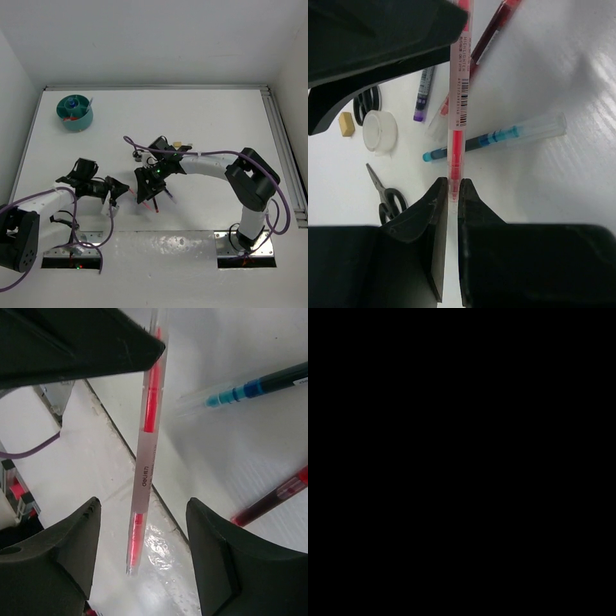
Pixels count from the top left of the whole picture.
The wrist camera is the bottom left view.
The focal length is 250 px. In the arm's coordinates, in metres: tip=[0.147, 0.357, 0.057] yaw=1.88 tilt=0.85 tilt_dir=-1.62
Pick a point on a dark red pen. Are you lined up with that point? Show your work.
Dark red pen: at (297, 484)
Going straight down, the gripper lands at: (143, 503)
Gap right in the picture ≈ 0.061 m
Gap up in the picture ≈ 0.013 m
Picture right, in the arm's axes = (cos(yaw), sin(yaw)) = (cos(1.88), sin(1.88)) = (-0.304, 0.953)
Picture up, in the arm's axes = (-sin(yaw), cos(yaw)) = (-0.953, -0.304)
Move = gap right · picture right + gap up · picture up = 0.061 · (-0.304, 0.953) + 0.013 · (-0.953, -0.304) = (-0.031, 0.054) m
Goal = tip + move = (0.147, 0.357) + (-0.031, 0.054) = (0.116, 0.411) m
Length of the move = √((-0.031)² + 0.054²) = 0.062 m
Lined up (within 0.02 m)? 0.062 ≥ 0.02, so no
